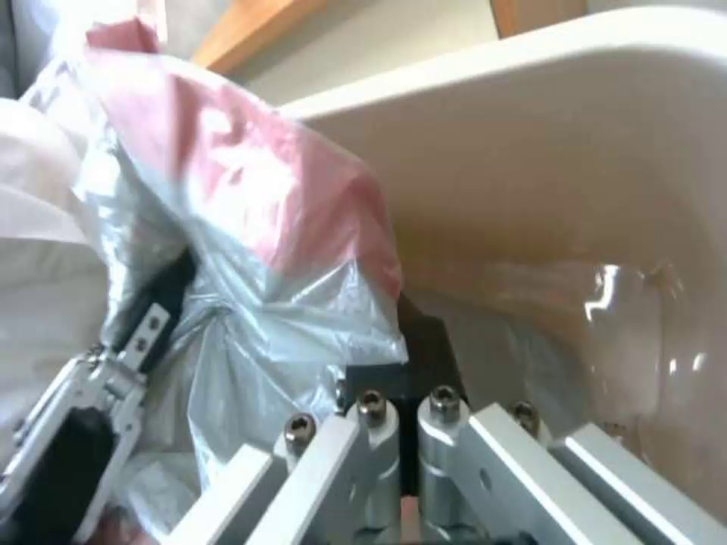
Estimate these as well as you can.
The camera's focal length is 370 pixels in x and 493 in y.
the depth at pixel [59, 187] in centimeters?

about 34.0 cm

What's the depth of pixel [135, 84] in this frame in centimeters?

about 12.8 cm

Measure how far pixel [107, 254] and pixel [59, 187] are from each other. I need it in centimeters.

about 22.5 cm

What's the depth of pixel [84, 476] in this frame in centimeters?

about 17.1 cm

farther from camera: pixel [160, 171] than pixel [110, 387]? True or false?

false

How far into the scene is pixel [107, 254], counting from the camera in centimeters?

about 18.6 cm

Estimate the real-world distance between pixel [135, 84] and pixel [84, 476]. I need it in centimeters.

about 14.0 cm

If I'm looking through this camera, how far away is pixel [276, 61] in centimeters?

about 33.8 cm

